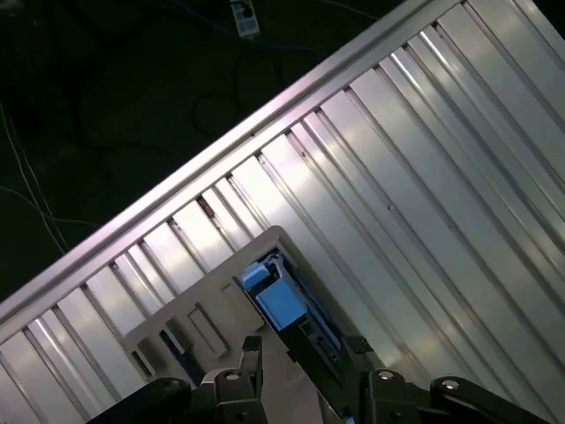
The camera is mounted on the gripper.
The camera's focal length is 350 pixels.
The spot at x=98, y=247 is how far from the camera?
Approx. 0.383 m.
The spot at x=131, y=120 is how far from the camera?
Approx. 1.223 m.
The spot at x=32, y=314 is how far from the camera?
Approx. 0.379 m.
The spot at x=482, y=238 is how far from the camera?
Approx. 0.369 m.
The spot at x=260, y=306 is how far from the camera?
Approx. 0.216 m.
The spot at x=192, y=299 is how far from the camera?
Approx. 0.367 m.
